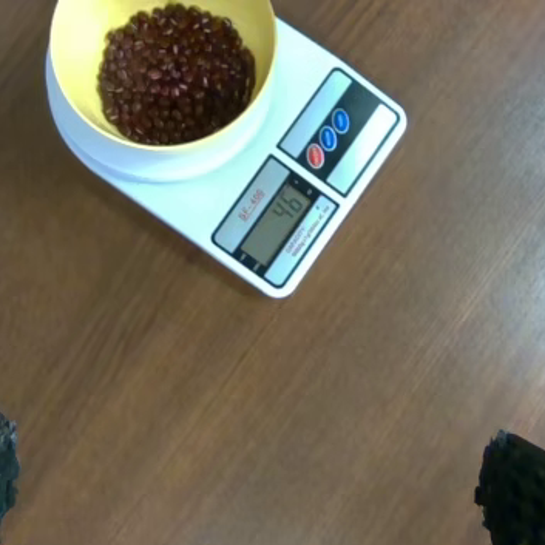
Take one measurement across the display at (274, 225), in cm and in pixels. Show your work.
True size ≈ 5.0 cm
Edge pixels: (253, 257), (298, 192)
Size in the image = sqrt((298 - 253)^2 + (257 - 192)^2) = 79 px
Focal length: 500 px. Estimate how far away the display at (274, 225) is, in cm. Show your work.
Depth = focal length * true size / size in the image = 500 * 5.0 / 79 = 31.6 cm
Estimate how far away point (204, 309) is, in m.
0.33
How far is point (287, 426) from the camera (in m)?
0.33
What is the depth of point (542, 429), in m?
0.33
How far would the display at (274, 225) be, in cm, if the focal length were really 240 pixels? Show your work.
Depth = focal length * true size / size in the image = 240 * 5.0 / 79 = 15.2 cm
